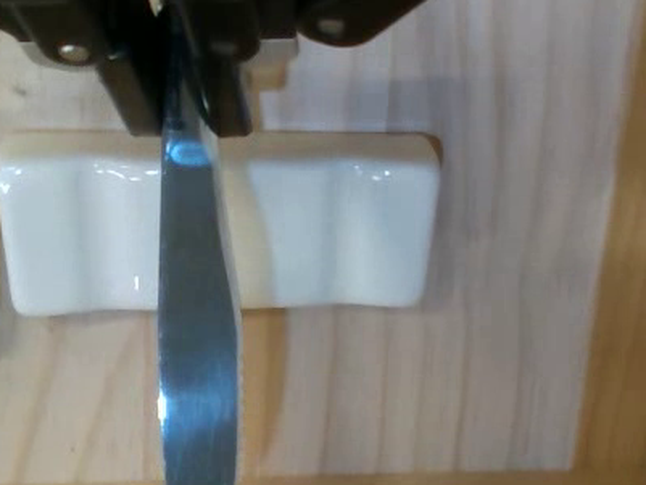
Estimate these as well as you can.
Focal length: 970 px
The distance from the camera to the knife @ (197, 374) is 0.17 m.
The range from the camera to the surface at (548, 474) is 0.30 m.
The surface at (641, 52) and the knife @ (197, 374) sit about 0.15 m from each other.
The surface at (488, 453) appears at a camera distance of 0.29 m.
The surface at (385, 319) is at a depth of 0.28 m.
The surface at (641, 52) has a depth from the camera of 0.25 m.
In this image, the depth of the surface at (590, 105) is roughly 0.26 m.
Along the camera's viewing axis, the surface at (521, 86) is 0.25 m out.
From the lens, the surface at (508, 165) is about 0.26 m away.
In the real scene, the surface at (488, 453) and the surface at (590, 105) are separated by 0.11 m, point to point.
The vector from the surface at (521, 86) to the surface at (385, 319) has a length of 0.07 m.
